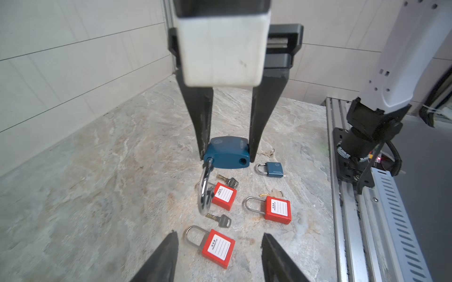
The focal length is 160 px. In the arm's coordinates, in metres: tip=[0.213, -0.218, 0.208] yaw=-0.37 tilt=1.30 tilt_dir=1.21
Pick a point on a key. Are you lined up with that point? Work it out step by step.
Key: pixel (231, 182)
Going straight down, the gripper lands: below the image
Offset right in the image ≈ 0.031 m
Offset up in the image ≈ 0.187 m
Image right, in the arm's axes = (cos(yaw), sin(yaw)) = (cos(-0.37), sin(-0.37)) = (0.932, -0.362)
Image up, in the arm's axes = (-sin(yaw), cos(yaw)) = (0.362, 0.932)
Move = offset right × image right + offset up × image up = 0.031 × (0.932, -0.362) + 0.187 × (0.362, 0.932) = (0.097, 0.163) m
Target = tip + move = (0.213, -0.218) + (0.097, 0.163) = (0.310, -0.055) m
Length of the move = √(0.097² + 0.163²) = 0.190 m
Lined up (within 0.02 m)? 0.190 ≥ 0.02, so no
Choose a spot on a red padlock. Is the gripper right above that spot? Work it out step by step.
Red padlock: pixel (223, 199)
Going straight down, the gripper lands: below the image
Offset right in the image ≈ 0.011 m
Offset up in the image ≈ 0.137 m
Image right, in the arm's axes = (cos(yaw), sin(yaw)) = (cos(-0.37), sin(-0.37)) = (0.932, -0.362)
Image up, in the arm's axes = (-sin(yaw), cos(yaw)) = (0.362, 0.932)
Move = offset right × image right + offset up × image up = 0.011 × (0.932, -0.362) + 0.137 × (0.362, 0.932) = (0.060, 0.124) m
Target = tip + move = (0.213, -0.218) + (0.060, 0.124) = (0.273, -0.094) m
Length of the move = √(0.060² + 0.124²) = 0.138 m
Lined up (within 0.02 m)? 0.138 ≥ 0.02, so no
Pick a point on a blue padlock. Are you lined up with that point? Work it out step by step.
Blue padlock: pixel (273, 167)
Going straight down, the gripper lands: below the image
Offset right in the image ≈ 0.136 m
Offset up in the image ≈ 0.218 m
Image right, in the arm's axes = (cos(yaw), sin(yaw)) = (cos(-0.37), sin(-0.37)) = (0.932, -0.362)
Image up, in the arm's axes = (-sin(yaw), cos(yaw)) = (0.362, 0.932)
Move = offset right × image right + offset up × image up = 0.136 × (0.932, -0.362) + 0.218 × (0.362, 0.932) = (0.206, 0.154) m
Target = tip + move = (0.213, -0.218) + (0.206, 0.154) = (0.419, -0.064) m
Length of the move = √(0.206² + 0.154²) = 0.257 m
Lined up (within 0.02 m)? 0.257 ≥ 0.02, so no
